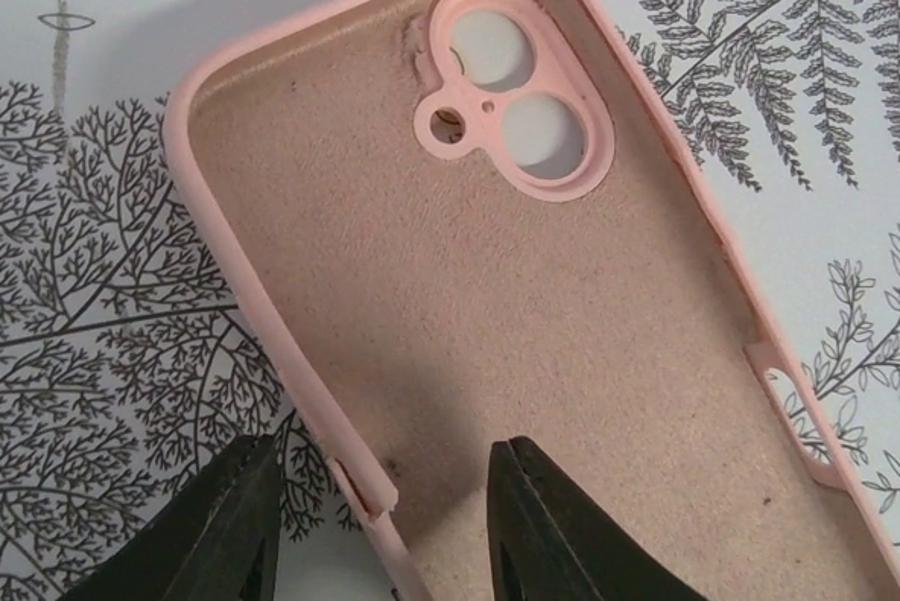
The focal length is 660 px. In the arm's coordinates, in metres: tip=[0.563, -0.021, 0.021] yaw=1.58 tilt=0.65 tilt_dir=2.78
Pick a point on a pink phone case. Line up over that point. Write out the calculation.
Pink phone case: at (517, 312)
Where the gripper would land: (383, 470)
Gap right in the picture ≈ 0.023 m
Gap up in the picture ≈ 0.023 m
Picture right, in the arm's axes = (cos(yaw), sin(yaw)) = (cos(1.58), sin(1.58)) = (-0.009, 1.000)
Picture up, in the arm's axes = (-sin(yaw), cos(yaw)) = (-1.000, -0.009)
Move = gap right · picture right + gap up · picture up = 0.023 · (-0.009, 1.000) + 0.023 · (-1.000, -0.009) = (-0.023, 0.023) m
New position = tip + move = (0.563, -0.021) + (-0.023, 0.023) = (0.540, 0.002) m
Distance to move = √((-0.023)² + 0.023²) = 0.033 m
Lined up already (within 0.02 m)? 0.033 ≥ 0.02, so no
